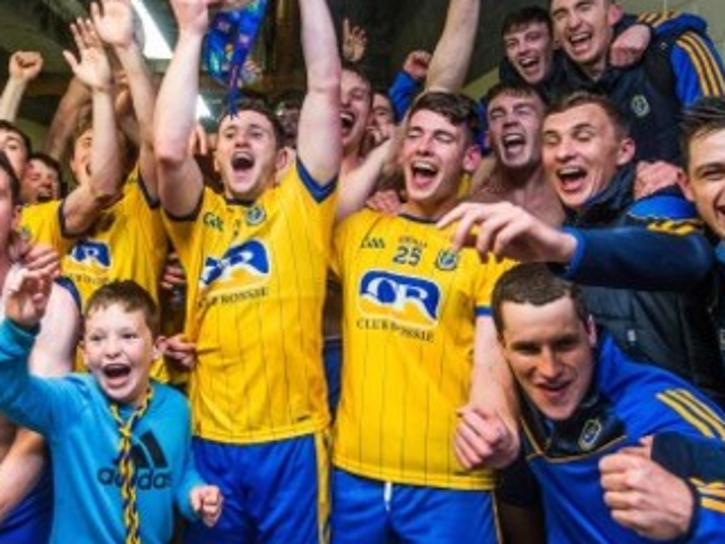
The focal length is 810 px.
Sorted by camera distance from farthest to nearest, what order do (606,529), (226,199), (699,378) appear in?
1. (226,199)
2. (699,378)
3. (606,529)

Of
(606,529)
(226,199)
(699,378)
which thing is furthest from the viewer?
(226,199)

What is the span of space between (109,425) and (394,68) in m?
8.92

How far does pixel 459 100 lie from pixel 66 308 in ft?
4.61

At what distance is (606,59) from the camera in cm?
311

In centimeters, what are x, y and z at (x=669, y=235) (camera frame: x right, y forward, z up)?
(71, 195, 9)

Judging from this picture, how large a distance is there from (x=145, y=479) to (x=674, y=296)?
1.52 metres

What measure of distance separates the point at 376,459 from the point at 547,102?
165cm

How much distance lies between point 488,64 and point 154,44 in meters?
5.51

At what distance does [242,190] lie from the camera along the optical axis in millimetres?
2617

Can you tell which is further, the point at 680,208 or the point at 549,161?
the point at 549,161

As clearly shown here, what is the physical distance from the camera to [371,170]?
9.29 feet

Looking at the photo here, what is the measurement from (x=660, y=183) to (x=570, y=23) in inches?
43.5

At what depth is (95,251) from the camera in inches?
111

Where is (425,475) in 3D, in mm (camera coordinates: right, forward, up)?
(174, 2357, -577)

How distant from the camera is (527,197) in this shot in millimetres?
2993

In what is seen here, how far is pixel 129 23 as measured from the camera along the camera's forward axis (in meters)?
2.68

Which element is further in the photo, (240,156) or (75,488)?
(240,156)

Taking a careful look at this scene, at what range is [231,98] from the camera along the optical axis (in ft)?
8.38

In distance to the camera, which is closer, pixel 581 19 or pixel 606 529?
pixel 606 529

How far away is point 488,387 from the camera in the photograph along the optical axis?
2249 millimetres

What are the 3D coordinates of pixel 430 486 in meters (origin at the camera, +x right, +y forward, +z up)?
(0.19, 2.35, -0.61)

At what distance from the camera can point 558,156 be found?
2492 millimetres
